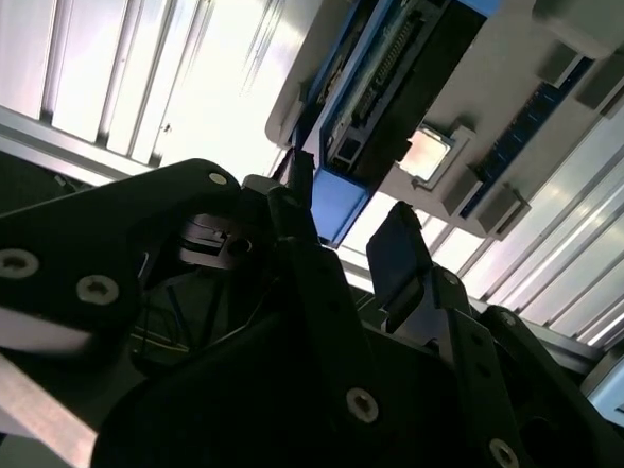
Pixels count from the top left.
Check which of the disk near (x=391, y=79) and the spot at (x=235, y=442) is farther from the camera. the disk near (x=391, y=79)
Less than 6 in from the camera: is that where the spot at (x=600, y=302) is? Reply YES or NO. NO
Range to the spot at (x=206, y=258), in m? 0.107 m
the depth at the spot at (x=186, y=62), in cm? 28.3 cm
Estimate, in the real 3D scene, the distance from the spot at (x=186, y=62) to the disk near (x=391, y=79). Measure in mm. 194 mm
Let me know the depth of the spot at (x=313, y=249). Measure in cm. 9.7 cm
